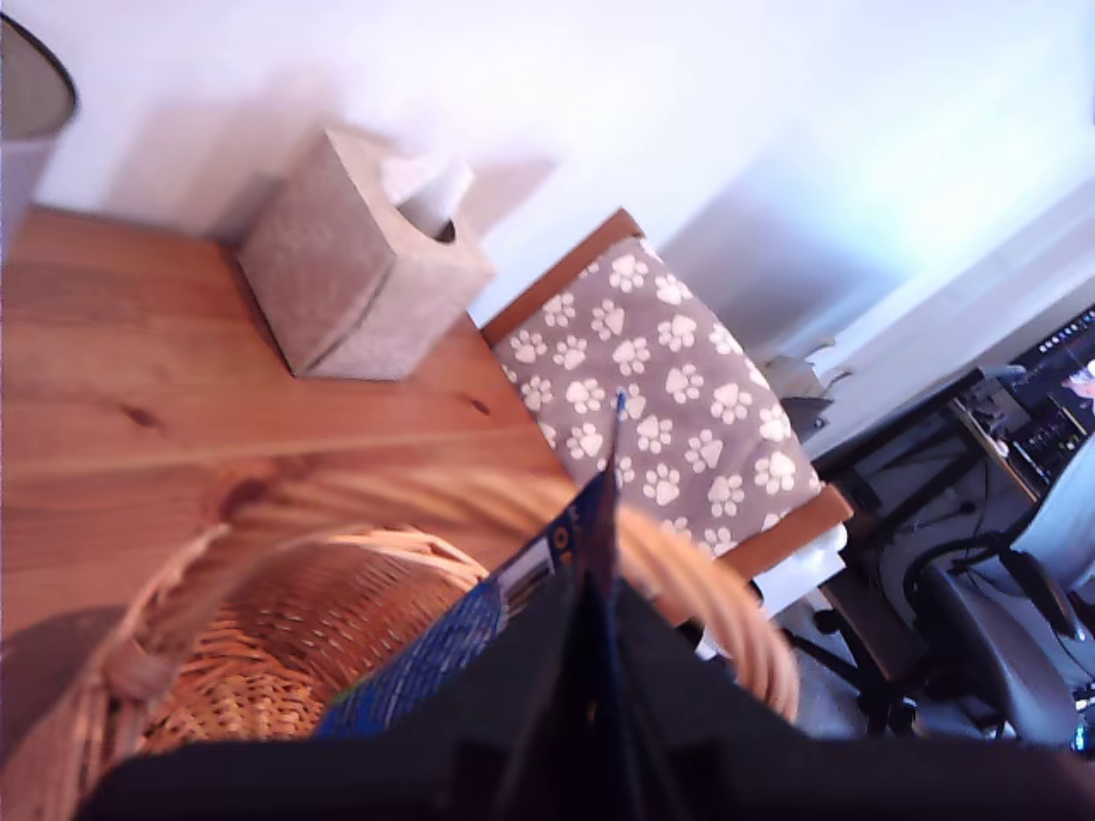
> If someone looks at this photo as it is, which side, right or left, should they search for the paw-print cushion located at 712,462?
right
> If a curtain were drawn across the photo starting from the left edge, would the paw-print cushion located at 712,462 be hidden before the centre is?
no
